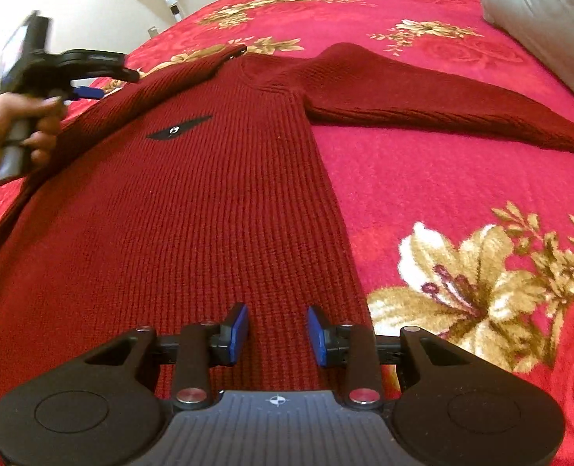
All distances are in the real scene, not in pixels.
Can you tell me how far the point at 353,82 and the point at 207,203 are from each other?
21.4 centimetres

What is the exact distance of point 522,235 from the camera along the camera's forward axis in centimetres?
17.5

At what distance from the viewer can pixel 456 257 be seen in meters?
0.177

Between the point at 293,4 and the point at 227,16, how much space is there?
8.29 inches

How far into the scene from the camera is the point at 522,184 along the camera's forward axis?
7.99 inches

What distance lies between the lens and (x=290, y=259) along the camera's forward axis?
0.172 metres

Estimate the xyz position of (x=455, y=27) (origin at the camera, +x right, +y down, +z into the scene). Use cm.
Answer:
(39.5, -48.1, 47.4)

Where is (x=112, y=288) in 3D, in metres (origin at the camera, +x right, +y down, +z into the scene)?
(-0.115, 0.036, 0.166)

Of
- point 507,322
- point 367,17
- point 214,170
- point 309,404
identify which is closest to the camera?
point 309,404

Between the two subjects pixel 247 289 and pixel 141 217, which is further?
pixel 141 217

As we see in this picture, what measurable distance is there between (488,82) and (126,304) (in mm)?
508

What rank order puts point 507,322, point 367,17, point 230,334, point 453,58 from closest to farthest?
point 230,334 < point 507,322 < point 453,58 < point 367,17

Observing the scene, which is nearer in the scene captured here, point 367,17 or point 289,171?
point 289,171

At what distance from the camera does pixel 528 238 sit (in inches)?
6.78

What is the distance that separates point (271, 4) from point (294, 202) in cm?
89.9

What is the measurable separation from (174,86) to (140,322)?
34.7 centimetres

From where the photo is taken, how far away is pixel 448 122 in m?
0.246

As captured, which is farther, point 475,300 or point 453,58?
point 453,58

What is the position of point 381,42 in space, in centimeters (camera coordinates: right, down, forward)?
(16.8, -33.7, 41.9)

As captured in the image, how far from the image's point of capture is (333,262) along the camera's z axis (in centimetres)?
16.9

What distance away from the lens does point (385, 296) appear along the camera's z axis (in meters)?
0.172

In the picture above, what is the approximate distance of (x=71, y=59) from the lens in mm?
200

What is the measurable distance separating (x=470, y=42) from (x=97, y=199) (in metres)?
0.692
